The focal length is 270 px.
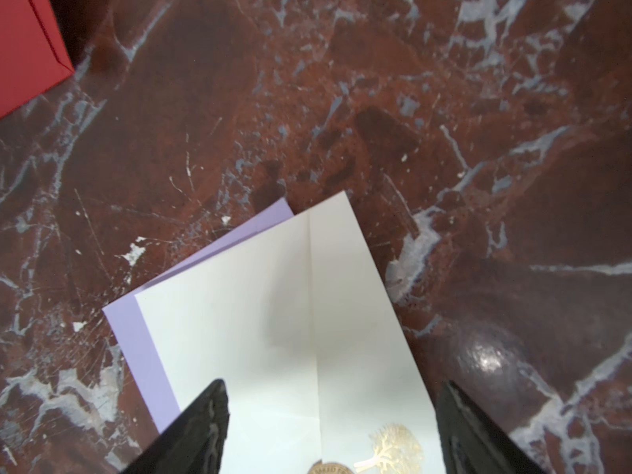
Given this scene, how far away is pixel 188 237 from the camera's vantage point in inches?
5.22

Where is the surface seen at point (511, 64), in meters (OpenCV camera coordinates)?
(0.078, -0.064, 0.101)

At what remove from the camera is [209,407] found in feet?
0.269

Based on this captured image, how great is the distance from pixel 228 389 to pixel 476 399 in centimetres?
11.0

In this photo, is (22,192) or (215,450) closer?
(215,450)

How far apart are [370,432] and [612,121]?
150 millimetres

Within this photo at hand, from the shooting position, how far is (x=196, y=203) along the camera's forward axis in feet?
0.431

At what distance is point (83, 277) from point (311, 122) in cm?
13.9

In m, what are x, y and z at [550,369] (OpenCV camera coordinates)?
(0.094, 0.050, 0.101)

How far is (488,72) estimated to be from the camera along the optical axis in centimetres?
10.3

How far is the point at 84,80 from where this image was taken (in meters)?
0.142

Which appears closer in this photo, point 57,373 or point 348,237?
point 348,237

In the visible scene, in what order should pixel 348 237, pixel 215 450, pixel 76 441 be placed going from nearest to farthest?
pixel 215 450 < pixel 348 237 < pixel 76 441

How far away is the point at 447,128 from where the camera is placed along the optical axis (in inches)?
4.21

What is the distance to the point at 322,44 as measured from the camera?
0.117 metres

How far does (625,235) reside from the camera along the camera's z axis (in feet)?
0.310

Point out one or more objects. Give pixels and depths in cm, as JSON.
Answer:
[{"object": "lilac sheet", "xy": [140, 328], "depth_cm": 13.7}, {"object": "white envelope", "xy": [288, 328], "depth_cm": 12.0}]

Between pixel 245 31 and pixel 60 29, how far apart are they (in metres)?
0.101
